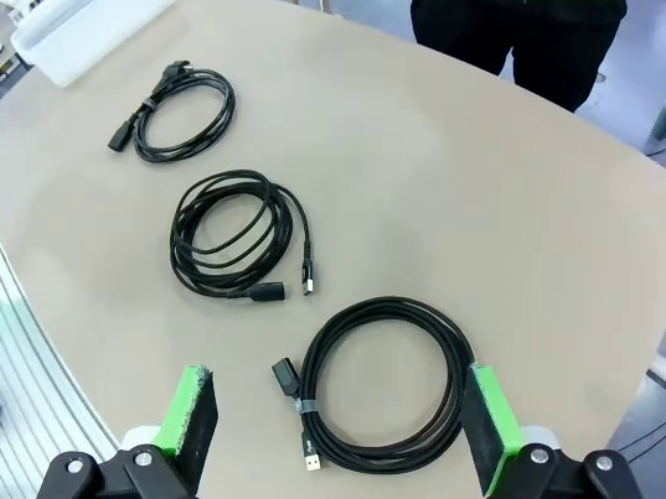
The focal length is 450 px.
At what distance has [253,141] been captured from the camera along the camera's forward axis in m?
0.532

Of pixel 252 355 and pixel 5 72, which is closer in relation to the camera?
pixel 252 355

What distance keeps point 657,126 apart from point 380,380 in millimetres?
1701

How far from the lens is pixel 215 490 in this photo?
35.2cm

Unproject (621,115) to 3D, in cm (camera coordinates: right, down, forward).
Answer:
(117.4, -55.2, 150.3)

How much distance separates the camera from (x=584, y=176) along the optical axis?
0.428 m

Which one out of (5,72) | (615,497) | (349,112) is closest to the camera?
(615,497)

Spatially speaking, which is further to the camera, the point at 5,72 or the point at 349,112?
the point at 5,72

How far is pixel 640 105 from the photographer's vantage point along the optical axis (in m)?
1.506

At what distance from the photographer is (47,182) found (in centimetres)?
58.9

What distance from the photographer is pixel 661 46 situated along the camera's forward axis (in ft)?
5.352

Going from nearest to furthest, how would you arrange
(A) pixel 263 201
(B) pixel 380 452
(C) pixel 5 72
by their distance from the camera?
1. (B) pixel 380 452
2. (A) pixel 263 201
3. (C) pixel 5 72

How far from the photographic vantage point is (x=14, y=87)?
784 mm

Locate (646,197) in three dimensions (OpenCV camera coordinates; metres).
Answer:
(0.342, -0.059, 0.403)

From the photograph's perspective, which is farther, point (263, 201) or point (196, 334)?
point (263, 201)

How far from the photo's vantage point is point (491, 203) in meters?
0.434

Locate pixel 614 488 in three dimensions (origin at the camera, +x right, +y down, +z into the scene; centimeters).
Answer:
(6.6, 5.5, 7.9)

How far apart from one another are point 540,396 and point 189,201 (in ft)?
1.401

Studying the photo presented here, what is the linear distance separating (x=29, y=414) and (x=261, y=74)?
2.125ft

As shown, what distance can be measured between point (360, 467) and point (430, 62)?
482mm

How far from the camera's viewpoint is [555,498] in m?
0.089

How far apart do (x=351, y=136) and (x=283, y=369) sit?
0.899 feet

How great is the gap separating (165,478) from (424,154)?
1.443ft
